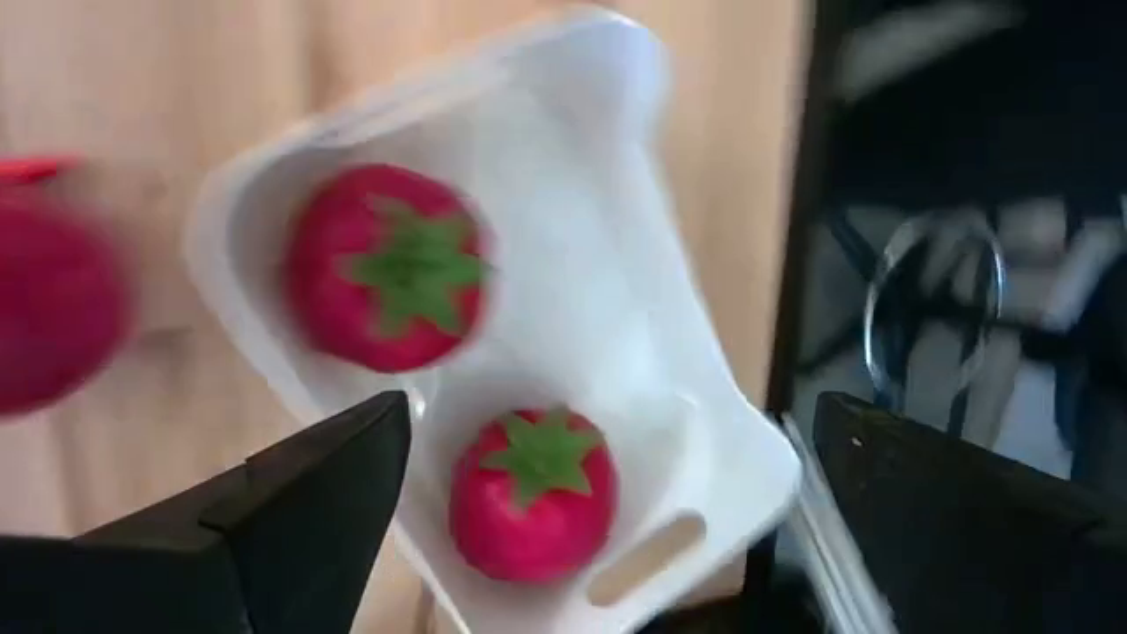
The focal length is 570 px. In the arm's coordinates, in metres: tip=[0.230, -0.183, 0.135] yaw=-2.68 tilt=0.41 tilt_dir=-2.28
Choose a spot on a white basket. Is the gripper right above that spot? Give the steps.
White basket: pixel (522, 122)
Spot straight below the gripper: (464, 306)
Gap right in the picture: about 0.026 m
Gap up in the picture: about 0.077 m
Picture right, in the arm's axes = (cos(yaw), sin(yaw)) = (cos(-2.68), sin(-2.68)) = (-0.895, -0.445)
Picture up, in the arm's axes = (-sin(yaw), cos(yaw)) = (0.445, -0.895)
Move = gap right * picture right + gap up * picture up = 0.026 * (-0.895, -0.445) + 0.077 * (0.445, -0.895) = (0.011, -0.080) m
Goal = tip + move = (0.230, -0.183) + (0.011, -0.080) = (0.241, -0.263) m
Length of the move = sqrt(0.011^2 + (-0.080)^2) = 0.081 m
Lined up (within 0.02 m)? 0.081 >= 0.02, so no
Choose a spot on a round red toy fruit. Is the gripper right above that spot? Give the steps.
Round red toy fruit: pixel (534, 495)
Spot straight below the gripper: (464, 306)
Gap right in the picture: about 0.011 m
Gap up in the picture: about -0.061 m
Picture right, in the arm's axes = (cos(yaw), sin(yaw)) = (cos(-2.68), sin(-2.68)) = (-0.895, -0.445)
Picture up, in the arm's axes = (-sin(yaw), cos(yaw)) = (0.445, -0.895)
Move = gap right * picture right + gap up * picture up = 0.011 * (-0.895, -0.445) + (-0.061) * (0.445, -0.895) = (-0.037, 0.050) m
Goal = tip + move = (0.230, -0.183) + (-0.037, 0.050) = (0.193, -0.133) m
Length of the move = sqrt((-0.037)^2 + 0.050^2) = 0.062 m
Lined up (within 0.02 m)? 0.062 >= 0.02, so no
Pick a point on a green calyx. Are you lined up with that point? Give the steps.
Green calyx: pixel (416, 272)
Spot straight below the gripper: (464, 306)
Gap right in the picture: about -0.028 m
Gap up in the picture: about 0.023 m
Picture right, in the arm's axes = (cos(yaw), sin(yaw)) = (cos(-2.68), sin(-2.68)) = (-0.895, -0.445)
Picture up, in the arm's axes = (-sin(yaw), cos(yaw)) = (0.445, -0.895)
Move = gap right * picture right + gap up * picture up = -0.028 * (-0.895, -0.445) + 0.023 * (0.445, -0.895) = (0.035, -0.008) m
Goal = tip + move = (0.230, -0.183) + (0.035, -0.008) = (0.265, -0.191) m
Length of the move = sqrt(0.035^2 + (-0.008)^2) = 0.036 m
Lined up (within 0.02 m)? 0.036 >= 0.02, so no
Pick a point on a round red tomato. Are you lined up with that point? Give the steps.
Round red tomato: pixel (64, 289)
Spot straight below the gripper: (464, 306)
Gap right in the picture: about -0.119 m
Gap up in the picture: about 0.020 m
Picture right, in the arm's axes = (cos(yaw), sin(yaw)) = (cos(-2.68), sin(-2.68)) = (-0.895, -0.445)
Picture up, in the arm's axes = (-sin(yaw), cos(yaw)) = (0.445, -0.895)
Move = gap right * picture right + gap up * picture up = -0.119 * (-0.895, -0.445) + 0.020 * (0.445, -0.895) = (0.115, 0.035) m
Goal = tip + move = (0.230, -0.183) + (0.115, 0.035) = (0.345, -0.148) m
Length of the move = sqrt(0.115^2 + 0.035^2) = 0.120 m
Lined up (within 0.02 m)? 0.120 >= 0.02, so no
